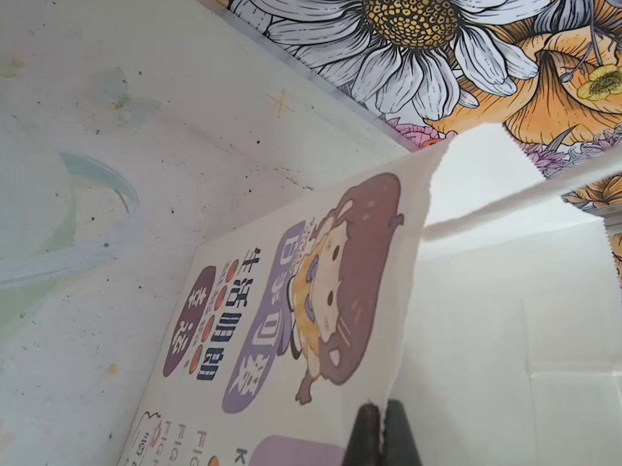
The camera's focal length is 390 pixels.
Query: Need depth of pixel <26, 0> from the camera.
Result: Maybe 31 cm.
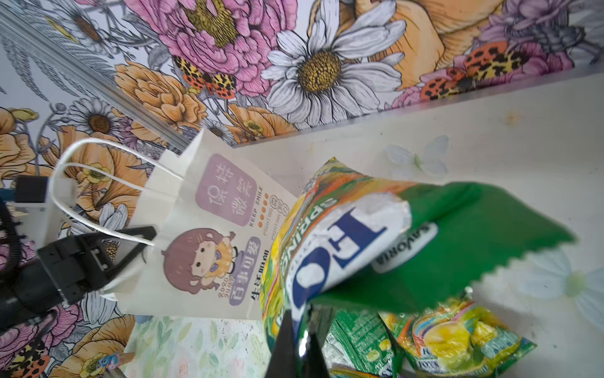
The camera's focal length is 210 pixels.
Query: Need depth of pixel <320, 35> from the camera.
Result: Maybe 38 cm.
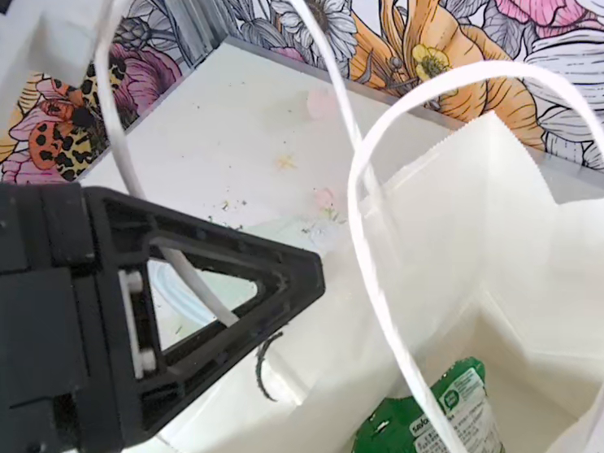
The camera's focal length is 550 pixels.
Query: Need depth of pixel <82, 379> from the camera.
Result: Maybe 16 cm.
